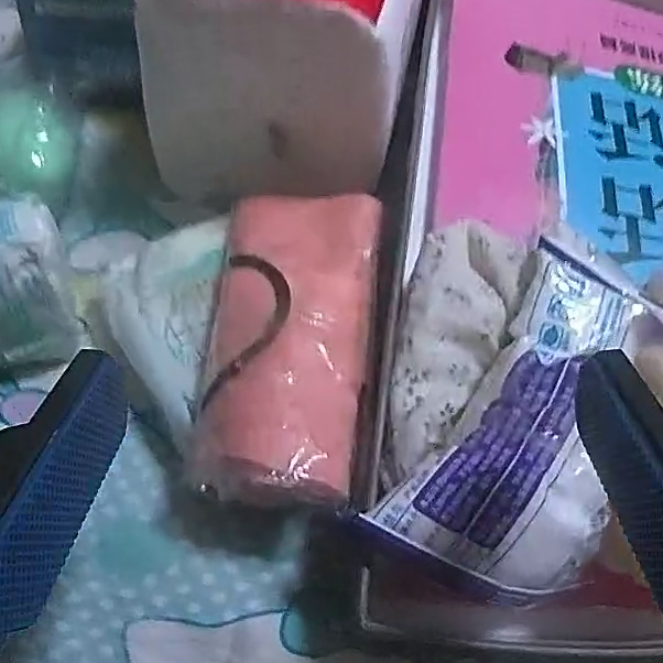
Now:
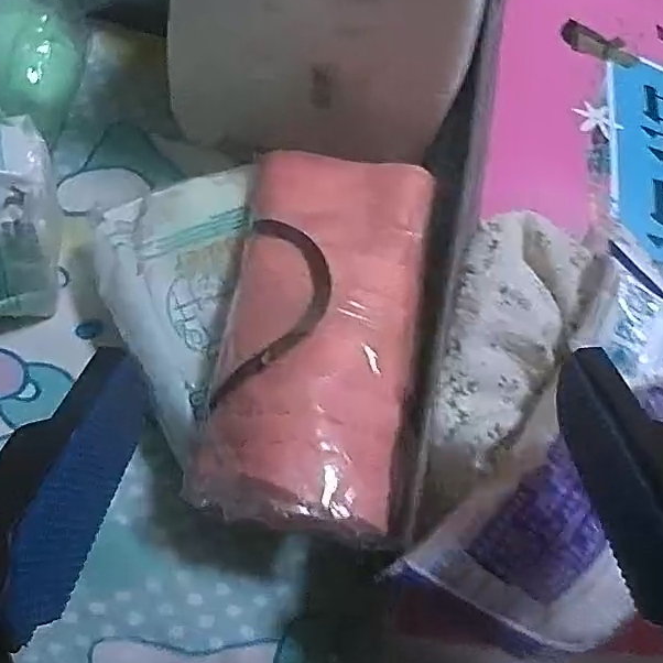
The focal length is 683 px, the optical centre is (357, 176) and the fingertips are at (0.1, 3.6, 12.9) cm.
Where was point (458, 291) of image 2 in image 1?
[407, 295]
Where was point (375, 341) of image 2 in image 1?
[331, 341]
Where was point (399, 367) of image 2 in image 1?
[354, 361]
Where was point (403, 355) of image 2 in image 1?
[358, 351]
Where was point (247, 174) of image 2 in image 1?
[226, 220]
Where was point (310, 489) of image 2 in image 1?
[279, 463]
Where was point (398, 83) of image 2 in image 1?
[337, 128]
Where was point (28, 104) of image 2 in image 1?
[34, 183]
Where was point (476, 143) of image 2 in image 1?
[416, 169]
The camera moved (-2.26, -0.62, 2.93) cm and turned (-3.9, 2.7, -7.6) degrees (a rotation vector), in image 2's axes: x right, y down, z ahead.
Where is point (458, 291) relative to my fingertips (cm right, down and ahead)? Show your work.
Same point in image 1: (407, 295)
Lens distortion: small
Without the rotation = (407, 295) rotated by (3.9, -2.7, 7.6) degrees = (362, 251)
Disparity in x = 362 - 458 = -96 px
Pixels from centre = 362 - 357 = 5 px
Depth = (focal length * move right - pixels from centre * move ahead) / disparity = (683 * (-2.26) - 5 * 2.93) / (-96) = (-1543.58 - 14.65) / (-96) = -1558.23 / (-96) = 16.2 cm
Right of the camera = (x - centre x) * depth / focal length = (458 - 357) * 16.2 / 683 = 2.4 cm
Down from the camera = (y - centre y) * depth / focal length = (291 - 176) * 16.2 / 683 = 2.7 cm
From the fingertips = (right, down, depth) - fingertips = (2.4, 2.7, 16.2) - (0.1, 3.6, 12.9) = (2.3, -0.9, 3.3) cm
Is that point where the fingertips would close? no
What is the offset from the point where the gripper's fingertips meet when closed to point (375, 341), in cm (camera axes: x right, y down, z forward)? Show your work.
Same point in image 1: (331, 341)
Lens distortion: small
Without the rotation = (331, 341) rotated by (3.9, -2.7, 7.6) degrees = (281, 286)
Disparity in x = 281 - 375 = -94 px
Pixels from centre = 281 - 357 = -76 px
Depth = (focal length * move right - pixels from centre * move ahead) / disparity = (683 * (-2.26) - (-76) * 2.93) / (-94) = (-1543.58 - (-222.68)) / (-94) = -1320.9 / (-94) = 14.1 cm
Right of the camera = (x - centre x) * depth / focal length = (375 - 357) * 14.1 / 683 = 0.4 cm
Down from the camera = (y - centre y) * depth / focal length = (341 - 176) * 14.1 / 683 = 3.4 cm
From the fingertips = (right, down, depth) - fingertips = (0.4, 3.4, 14.1) - (0.1, 3.6, 12.9) = (0.3, -0.2, 1.2) cm
Is that point where the fingertips would close? maybe
